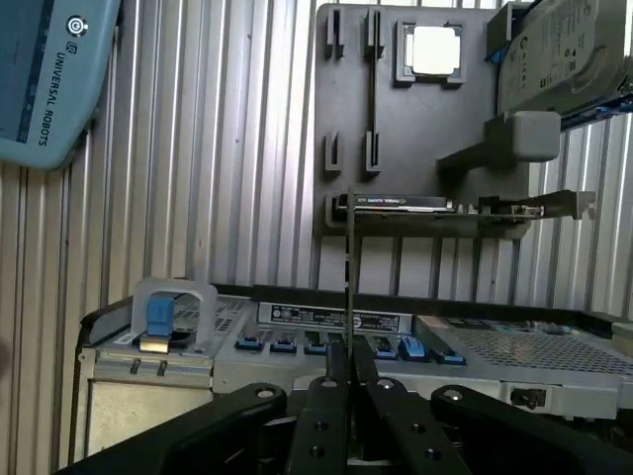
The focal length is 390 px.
Determine whether the surface at column 556, row 185 is positioned at a distance of less than 0.3 meters from the camera. Return a boolean.
false
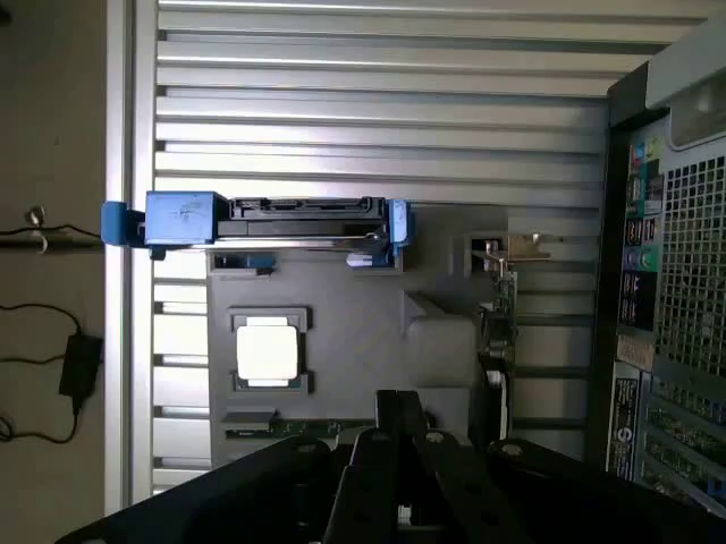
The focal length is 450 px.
Determine whether the surface at column 90, row 373 is positioned at a distance of less than 0.71 meters from the camera. Return a boolean.
false
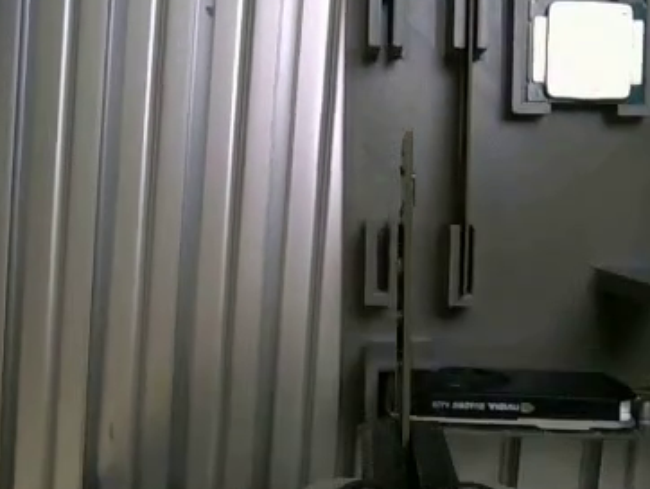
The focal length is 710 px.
Determine whether the surface at column 349, row 114 is positioned at a distance of less than 0.5 meters from the camera. Return a boolean.
true
